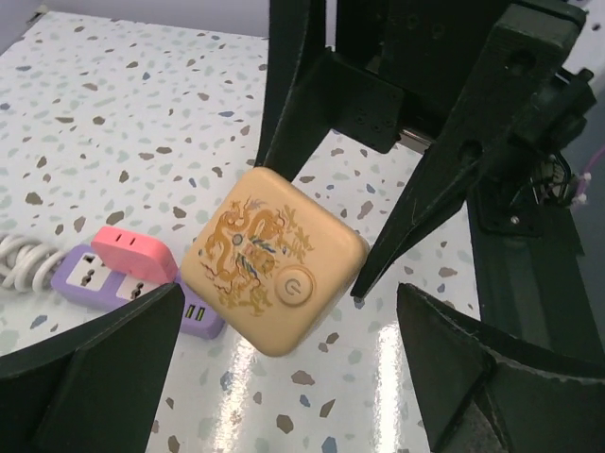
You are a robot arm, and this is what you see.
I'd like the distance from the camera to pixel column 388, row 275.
15.3 in
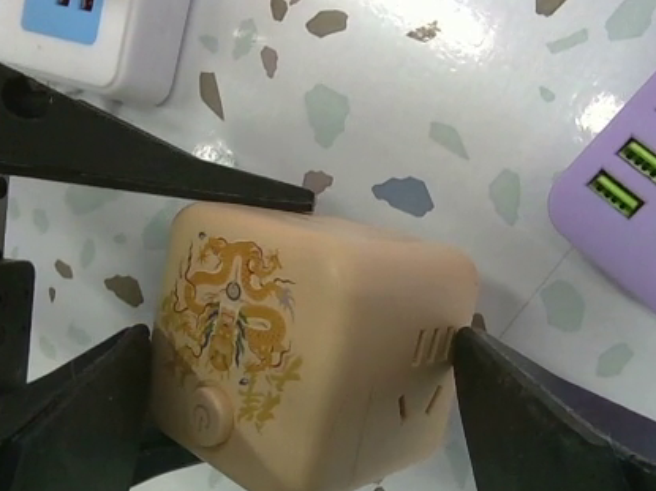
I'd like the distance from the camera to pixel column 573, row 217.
5.9 in
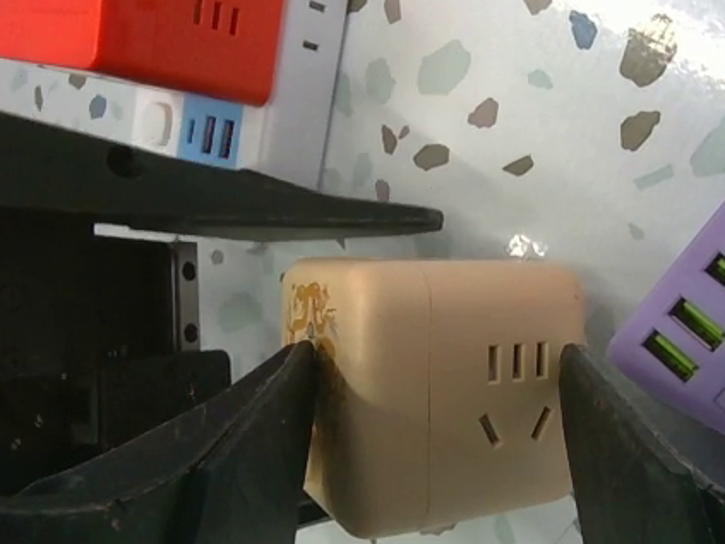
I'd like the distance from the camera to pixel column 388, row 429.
5.3 in
